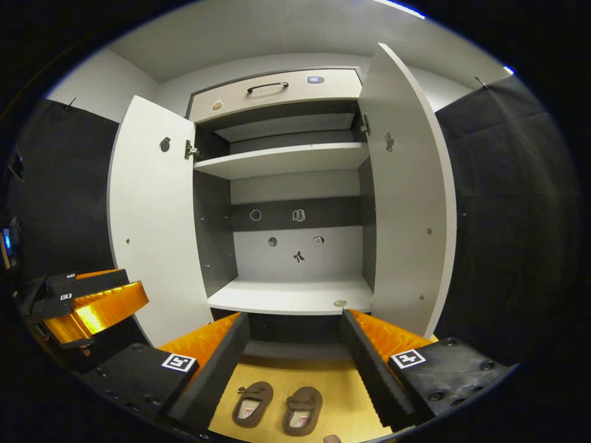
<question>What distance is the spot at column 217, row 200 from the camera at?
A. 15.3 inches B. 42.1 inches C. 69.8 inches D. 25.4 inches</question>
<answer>D</answer>
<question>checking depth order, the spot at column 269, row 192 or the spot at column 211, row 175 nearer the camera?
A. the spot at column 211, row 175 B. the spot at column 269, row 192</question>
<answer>A</answer>
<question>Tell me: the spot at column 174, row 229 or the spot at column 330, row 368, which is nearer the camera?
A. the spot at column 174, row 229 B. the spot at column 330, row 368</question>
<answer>A</answer>
